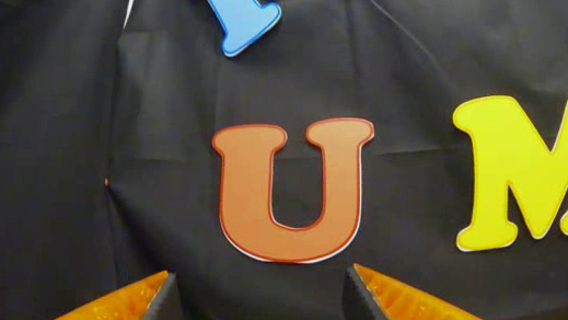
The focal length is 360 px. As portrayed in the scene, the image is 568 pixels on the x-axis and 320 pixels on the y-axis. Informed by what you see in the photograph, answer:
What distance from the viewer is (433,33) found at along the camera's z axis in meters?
0.538

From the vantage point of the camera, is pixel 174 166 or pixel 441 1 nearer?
pixel 441 1

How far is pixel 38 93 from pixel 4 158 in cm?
17.8

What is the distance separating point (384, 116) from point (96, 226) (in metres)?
0.651

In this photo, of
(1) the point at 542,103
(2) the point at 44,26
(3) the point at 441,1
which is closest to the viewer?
(1) the point at 542,103

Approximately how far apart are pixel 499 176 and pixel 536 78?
0.661 ft

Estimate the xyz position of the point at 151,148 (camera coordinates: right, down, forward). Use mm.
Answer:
(-280, -24, 699)

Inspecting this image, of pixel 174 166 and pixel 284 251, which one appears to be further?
pixel 174 166

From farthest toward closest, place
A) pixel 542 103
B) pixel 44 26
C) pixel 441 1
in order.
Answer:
pixel 44 26
pixel 441 1
pixel 542 103

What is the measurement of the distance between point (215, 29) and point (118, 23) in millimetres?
288

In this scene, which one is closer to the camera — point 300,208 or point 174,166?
point 300,208

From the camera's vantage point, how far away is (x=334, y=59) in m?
0.616

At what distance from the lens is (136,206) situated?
68.3cm

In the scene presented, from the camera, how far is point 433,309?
0.338 ft

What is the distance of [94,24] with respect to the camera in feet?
2.330

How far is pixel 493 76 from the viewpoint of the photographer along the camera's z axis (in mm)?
494

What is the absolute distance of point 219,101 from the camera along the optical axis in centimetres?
69.4

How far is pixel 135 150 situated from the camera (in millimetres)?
707

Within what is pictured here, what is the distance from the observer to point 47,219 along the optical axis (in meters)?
0.606

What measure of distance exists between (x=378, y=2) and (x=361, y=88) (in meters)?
0.198

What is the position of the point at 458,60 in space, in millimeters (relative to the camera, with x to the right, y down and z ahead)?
(302, -185, 520)

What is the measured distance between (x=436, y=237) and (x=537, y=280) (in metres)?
0.228

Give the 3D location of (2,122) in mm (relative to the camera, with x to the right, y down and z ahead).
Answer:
(-582, -72, 542)
